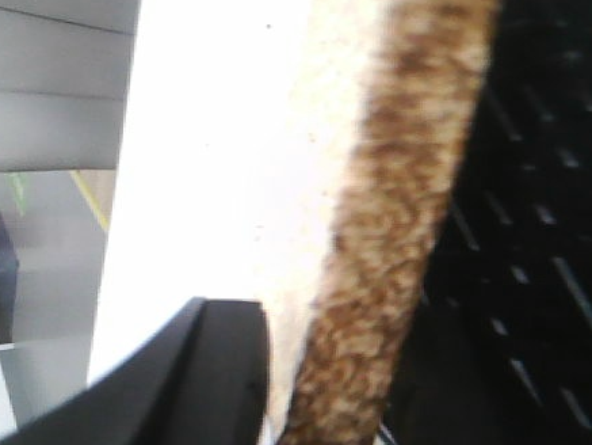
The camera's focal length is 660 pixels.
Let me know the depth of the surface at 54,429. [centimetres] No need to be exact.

Around 8 centimetres

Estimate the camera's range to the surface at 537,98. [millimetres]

Around 137 millimetres

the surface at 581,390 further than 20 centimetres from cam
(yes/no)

No

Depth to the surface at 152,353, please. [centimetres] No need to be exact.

Around 10 centimetres

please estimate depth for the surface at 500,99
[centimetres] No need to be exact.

Around 15 centimetres

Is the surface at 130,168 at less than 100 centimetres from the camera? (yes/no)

Yes

